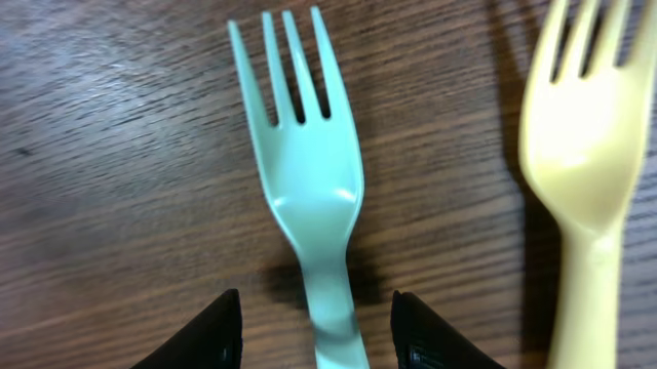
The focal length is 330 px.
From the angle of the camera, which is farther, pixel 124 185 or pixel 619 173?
pixel 124 185

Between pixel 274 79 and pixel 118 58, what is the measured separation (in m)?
0.04

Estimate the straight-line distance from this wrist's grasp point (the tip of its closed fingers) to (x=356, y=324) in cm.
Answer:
1.7

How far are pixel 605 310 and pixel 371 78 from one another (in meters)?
0.09

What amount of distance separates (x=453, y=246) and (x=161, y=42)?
3.82 inches

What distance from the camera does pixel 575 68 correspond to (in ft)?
0.24

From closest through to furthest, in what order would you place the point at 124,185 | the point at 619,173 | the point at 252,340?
the point at 619,173 → the point at 124,185 → the point at 252,340

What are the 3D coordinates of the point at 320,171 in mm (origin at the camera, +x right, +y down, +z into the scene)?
(-1, -3, 88)

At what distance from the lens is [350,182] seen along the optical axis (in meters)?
0.09

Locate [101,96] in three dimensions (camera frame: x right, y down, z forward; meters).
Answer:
(-0.062, -0.024, 0.091)

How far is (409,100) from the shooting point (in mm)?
83

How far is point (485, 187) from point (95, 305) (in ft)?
0.47

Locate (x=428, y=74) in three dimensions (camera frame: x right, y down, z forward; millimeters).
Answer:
(25, -26, 80)

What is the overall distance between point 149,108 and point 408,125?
70 mm

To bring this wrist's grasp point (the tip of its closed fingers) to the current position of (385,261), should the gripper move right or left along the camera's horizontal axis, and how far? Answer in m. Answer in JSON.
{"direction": "right", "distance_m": 0.019}

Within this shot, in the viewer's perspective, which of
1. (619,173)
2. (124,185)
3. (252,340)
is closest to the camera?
(619,173)

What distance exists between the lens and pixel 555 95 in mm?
76

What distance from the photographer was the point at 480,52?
0.08 metres

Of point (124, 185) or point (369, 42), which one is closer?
point (369, 42)

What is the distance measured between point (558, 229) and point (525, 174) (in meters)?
0.02

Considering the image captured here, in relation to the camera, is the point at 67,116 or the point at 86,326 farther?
the point at 86,326

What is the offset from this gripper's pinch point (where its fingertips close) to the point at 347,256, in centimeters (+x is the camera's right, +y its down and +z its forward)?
(0.7, -1.2, 0.8)

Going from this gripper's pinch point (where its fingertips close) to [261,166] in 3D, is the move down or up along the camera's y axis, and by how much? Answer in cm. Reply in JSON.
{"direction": "up", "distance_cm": 3.9}

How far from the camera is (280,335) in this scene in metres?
0.12

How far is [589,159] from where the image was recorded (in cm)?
7.7

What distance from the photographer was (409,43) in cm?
7.8

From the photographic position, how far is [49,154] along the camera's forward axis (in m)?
0.10
